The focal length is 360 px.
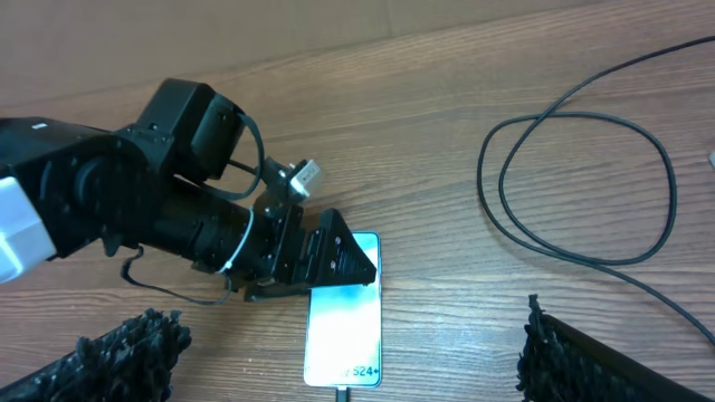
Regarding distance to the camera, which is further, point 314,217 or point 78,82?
point 78,82

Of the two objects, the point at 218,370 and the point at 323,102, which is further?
the point at 323,102

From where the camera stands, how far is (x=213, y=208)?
28.0 cm

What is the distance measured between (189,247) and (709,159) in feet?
1.659

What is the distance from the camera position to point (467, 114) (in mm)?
466

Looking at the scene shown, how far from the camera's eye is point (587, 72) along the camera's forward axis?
45.3 centimetres

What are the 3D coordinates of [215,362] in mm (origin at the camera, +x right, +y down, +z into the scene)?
(-154, 181, 400)

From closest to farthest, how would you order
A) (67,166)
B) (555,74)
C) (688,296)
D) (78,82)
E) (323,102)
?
(67,166)
(688,296)
(555,74)
(323,102)
(78,82)

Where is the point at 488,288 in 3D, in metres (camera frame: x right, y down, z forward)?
(0.136, 0.091, 0.367)

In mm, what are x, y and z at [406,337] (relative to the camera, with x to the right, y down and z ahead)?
(52, 140, 365)

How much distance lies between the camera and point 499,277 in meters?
0.370

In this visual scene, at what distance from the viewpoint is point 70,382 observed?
60 millimetres

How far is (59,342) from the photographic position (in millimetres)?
457

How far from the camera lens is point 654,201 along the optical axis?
14.44 inches

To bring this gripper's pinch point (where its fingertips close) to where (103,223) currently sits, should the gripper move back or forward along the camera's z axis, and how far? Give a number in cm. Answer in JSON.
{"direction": "forward", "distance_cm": 11.6}

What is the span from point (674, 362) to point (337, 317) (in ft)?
0.988

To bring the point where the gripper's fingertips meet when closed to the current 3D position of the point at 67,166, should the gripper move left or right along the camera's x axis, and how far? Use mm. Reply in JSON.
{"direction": "left", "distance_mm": 151}

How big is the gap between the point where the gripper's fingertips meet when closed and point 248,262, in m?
0.217

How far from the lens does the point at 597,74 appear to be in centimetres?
44.8

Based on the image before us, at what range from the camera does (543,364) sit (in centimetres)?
8.8

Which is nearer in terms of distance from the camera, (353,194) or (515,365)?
(515,365)

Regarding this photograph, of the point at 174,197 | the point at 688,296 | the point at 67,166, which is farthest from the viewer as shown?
the point at 688,296

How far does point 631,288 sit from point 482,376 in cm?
16.4

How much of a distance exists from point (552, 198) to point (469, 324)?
0.165 meters

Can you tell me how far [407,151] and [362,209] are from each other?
96 mm

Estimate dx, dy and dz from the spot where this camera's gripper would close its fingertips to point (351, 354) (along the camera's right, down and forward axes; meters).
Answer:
(-0.003, 0.122, 0.270)
